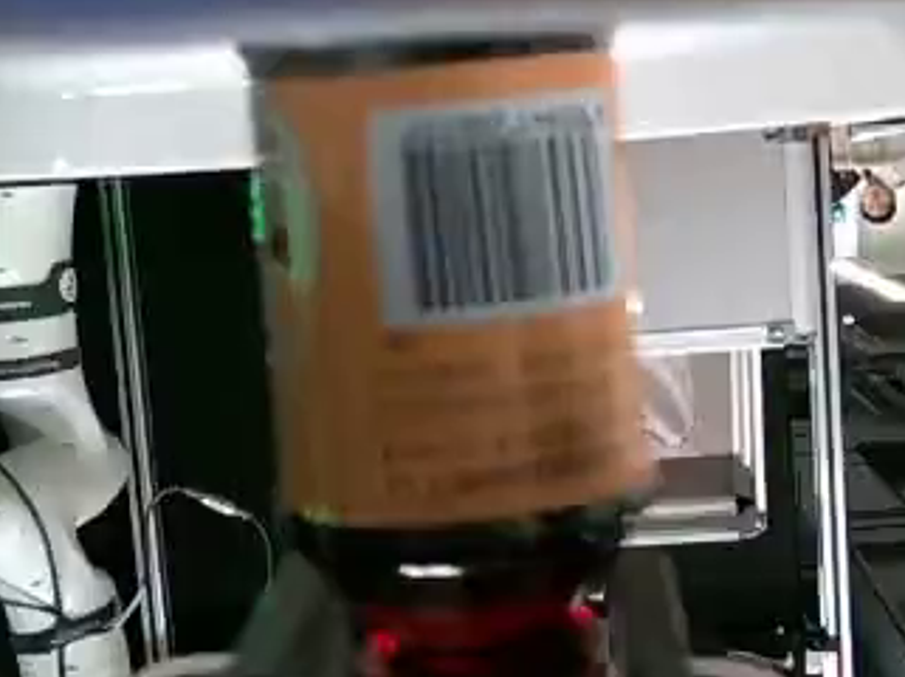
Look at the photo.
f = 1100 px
<question>up or down in the cam view to aim at the hydrogen peroxide bottle at <458, 396></question>
<answer>up</answer>
<question>From the camera, how far is the hydrogen peroxide bottle at <458, 396>?</question>
<answer>11.4 cm</answer>
